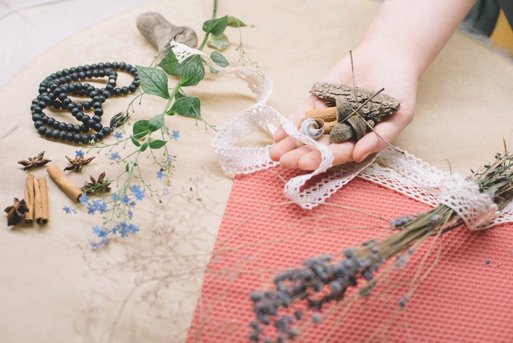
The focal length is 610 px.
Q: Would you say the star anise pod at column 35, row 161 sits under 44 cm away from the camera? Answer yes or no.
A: No.
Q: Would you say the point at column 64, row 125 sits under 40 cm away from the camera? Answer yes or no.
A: No.
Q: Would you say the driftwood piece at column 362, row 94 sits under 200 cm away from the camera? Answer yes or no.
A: Yes.
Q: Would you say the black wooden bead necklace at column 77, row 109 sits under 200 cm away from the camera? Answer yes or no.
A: Yes.
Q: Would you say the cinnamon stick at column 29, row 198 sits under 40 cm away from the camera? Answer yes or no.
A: No.
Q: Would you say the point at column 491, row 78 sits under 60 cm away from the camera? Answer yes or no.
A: No.
